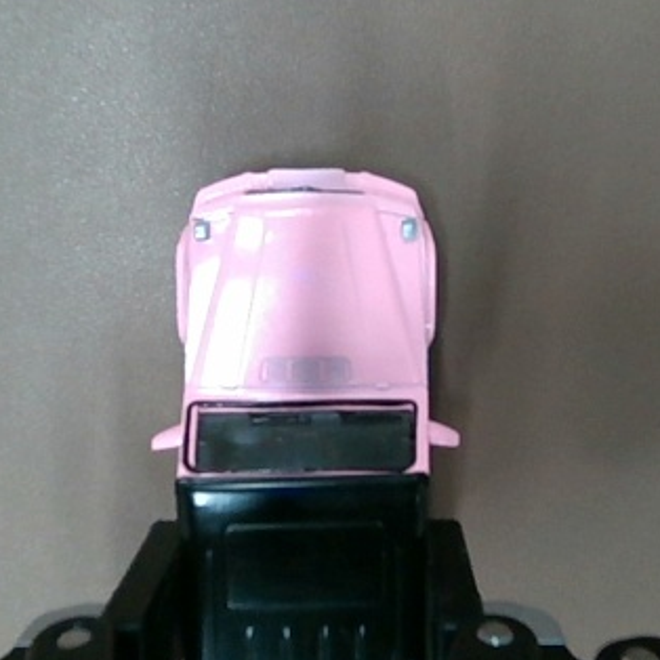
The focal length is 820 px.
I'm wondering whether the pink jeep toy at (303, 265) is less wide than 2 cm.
No
